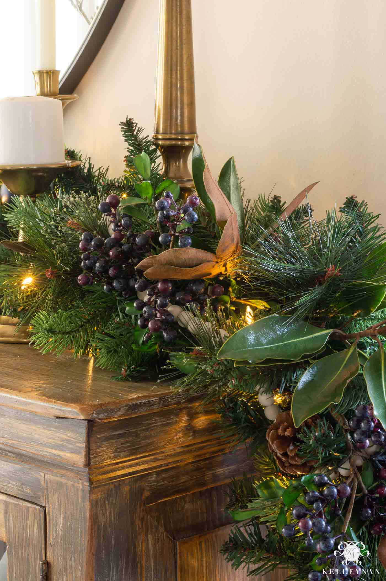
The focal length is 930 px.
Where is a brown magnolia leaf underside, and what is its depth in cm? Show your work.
Pixel: (217, 199)
Edge pixels: (205, 166), (226, 222)
Size in pixels = √((226 − 205)² + (222 − 166)²) = 60 px
Real size ≈ 6.2 cm
Depth = focal length × real size / size in pixels = 930 × 6.2 / 60 = 96.1 cm
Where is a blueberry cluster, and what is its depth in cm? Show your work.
Pixel: (114, 252)
Edge pixels: (108, 292), (118, 197)
Size in pixels = √((118 − 108)² + (292 − 197)²) = 96 px
Real size ≈ 10.1 cm
Depth = focal length × real size / size in pixels = 930 × 10.1 / 96 = 97.8 cm
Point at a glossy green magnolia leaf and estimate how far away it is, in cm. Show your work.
Pixel: (274, 340)
Edge pixels: (220, 348), (329, 333)
Size in pixels = √((329 − 220)² + (348 − 333)²) = 110 px
Real size ≈ 10.1 cm
Depth = focal length × real size / size in pixels = 930 × 10.1 / 110 = 85.4 cm
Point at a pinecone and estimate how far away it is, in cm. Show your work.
Pixel: (288, 444)
Edge pixels: (279, 413), (296, 473)
Size in pixels = √((296 − 279)² + (473 − 413)²) = 62 px
Real size ≈ 6.1 cm
Depth = focal length × real size / size in pixels = 930 × 6.1 / 62 = 91.5 cm
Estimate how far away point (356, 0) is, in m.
1.19
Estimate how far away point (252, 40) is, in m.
1.33
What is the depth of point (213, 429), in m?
1.01
